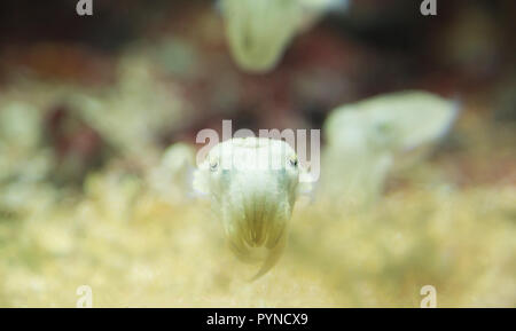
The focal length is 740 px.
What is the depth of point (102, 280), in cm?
33.9
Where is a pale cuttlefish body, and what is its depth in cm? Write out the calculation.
Location: (252, 195)
Edges: (242, 139), (264, 273)
Size in pixels = sqrt((264 - 242)^2 + (273 - 139)^2) = 136 px
True size ≈ 5.5 cm
Depth = focal length * true size / size in pixels = 740 * 5.5 / 136 = 29.9 cm
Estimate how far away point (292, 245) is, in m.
0.338
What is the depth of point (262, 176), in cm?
29.5
